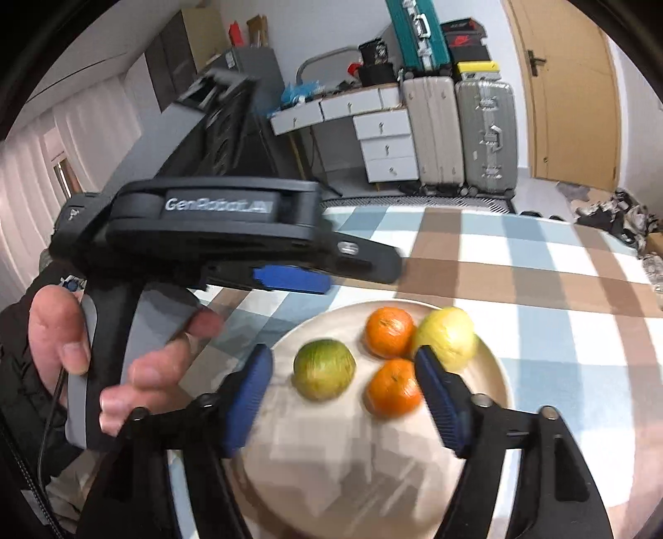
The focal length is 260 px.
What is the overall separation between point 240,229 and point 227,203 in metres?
0.011

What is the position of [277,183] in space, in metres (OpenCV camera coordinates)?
(-0.021, -0.032, 0.073)

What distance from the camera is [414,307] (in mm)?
216

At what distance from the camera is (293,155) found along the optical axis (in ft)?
6.206

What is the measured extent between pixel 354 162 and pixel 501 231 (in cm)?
197.4

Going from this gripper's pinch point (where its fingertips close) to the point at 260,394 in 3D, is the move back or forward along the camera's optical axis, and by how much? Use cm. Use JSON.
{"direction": "back", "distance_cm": 3.1}

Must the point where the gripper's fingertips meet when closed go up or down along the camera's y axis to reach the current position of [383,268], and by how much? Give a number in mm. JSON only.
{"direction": "up", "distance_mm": 45}

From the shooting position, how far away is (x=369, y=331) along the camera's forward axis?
0.199 metres

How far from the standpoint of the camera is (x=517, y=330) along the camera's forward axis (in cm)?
19.2

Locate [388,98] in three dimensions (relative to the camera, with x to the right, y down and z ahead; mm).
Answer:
(275, -1135, 1208)

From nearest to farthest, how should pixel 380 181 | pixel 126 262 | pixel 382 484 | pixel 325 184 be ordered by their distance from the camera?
pixel 126 262 → pixel 382 484 → pixel 380 181 → pixel 325 184

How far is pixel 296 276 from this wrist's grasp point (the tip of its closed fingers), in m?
0.083

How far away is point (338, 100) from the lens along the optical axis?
1.287 metres

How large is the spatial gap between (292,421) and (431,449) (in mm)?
109

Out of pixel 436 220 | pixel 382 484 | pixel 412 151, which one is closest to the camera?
pixel 382 484

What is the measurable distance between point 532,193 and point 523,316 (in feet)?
5.513

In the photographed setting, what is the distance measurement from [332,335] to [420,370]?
132 mm

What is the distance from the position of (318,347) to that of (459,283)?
0.562 feet

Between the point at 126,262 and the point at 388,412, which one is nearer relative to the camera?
the point at 126,262

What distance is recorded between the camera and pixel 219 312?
0.324 m

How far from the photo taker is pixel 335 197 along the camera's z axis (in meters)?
1.808

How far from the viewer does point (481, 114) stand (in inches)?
39.64

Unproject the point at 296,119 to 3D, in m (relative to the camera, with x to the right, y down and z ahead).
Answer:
(-0.314, -1.136, 1.435)

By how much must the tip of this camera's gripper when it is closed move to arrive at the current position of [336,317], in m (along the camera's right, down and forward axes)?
(-0.007, -0.009, 0.104)

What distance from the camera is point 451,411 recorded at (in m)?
0.071

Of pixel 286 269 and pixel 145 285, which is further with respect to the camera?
pixel 286 269

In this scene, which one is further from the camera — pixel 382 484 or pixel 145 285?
pixel 382 484
